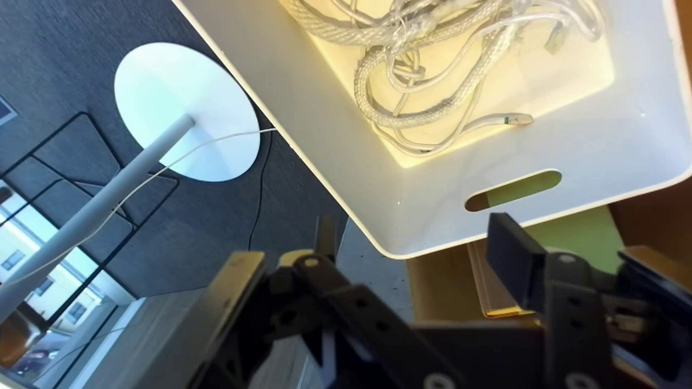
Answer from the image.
Say how much deeper the point at (x=401, y=245) sits than the point at (x=614, y=158). Measure in millimeters. Roughly is fine. Return JSON. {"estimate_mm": 78}
The point at (x=259, y=17) farther than the point at (x=511, y=273) by, in millimeters? Roughly is fine. Return JSON. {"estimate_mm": 249}
If I drew a straight line from the point at (x=83, y=47) to the point at (x=259, y=17), how long would it be, in millimeters? Roughly is fine. Return JSON. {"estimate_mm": 1344}
Need the closer of the point at (x=534, y=155) and the point at (x=83, y=47) to the camera. Return JSON. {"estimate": "point at (x=534, y=155)"}
What's the depth to the point at (x=525, y=176), in millimeters? Roughly is fine. Return JSON. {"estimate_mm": 421}
Give me the direct distance from the point at (x=534, y=155) to the point at (x=614, y=158). Measure in millimeters. Roughly is fine. Return JSON. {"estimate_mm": 79}
